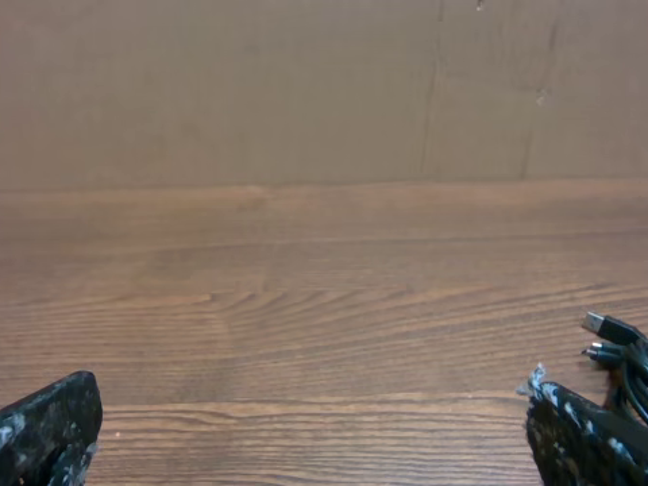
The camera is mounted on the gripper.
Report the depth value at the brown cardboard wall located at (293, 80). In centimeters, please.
55.5 cm
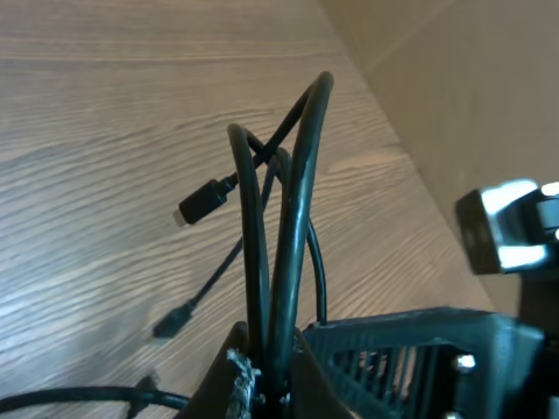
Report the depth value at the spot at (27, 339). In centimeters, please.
28.8 cm
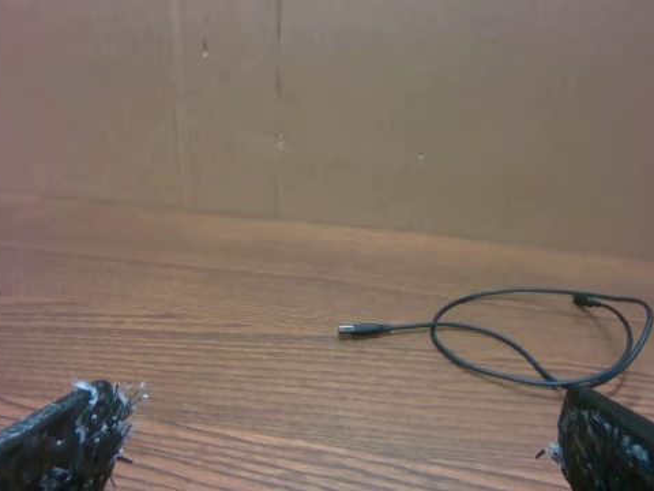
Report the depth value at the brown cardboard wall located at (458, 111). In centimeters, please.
55.2 cm
